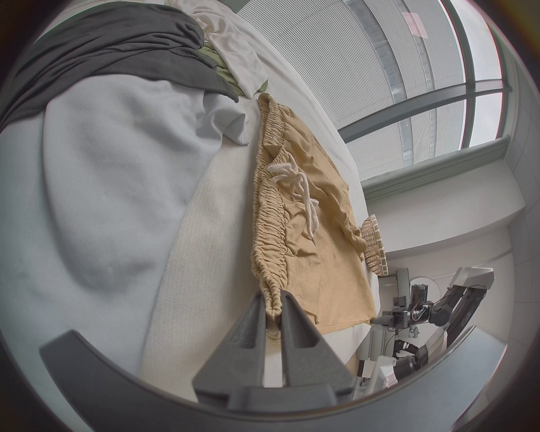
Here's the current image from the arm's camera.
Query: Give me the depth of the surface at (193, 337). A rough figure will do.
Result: 0.07 m
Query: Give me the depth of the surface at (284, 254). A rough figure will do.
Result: 0.12 m
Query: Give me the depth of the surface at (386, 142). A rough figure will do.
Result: 1.14 m
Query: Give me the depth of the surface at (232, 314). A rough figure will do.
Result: 0.10 m
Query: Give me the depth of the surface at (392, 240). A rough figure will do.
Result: 1.58 m
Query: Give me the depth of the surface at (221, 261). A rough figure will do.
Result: 0.11 m
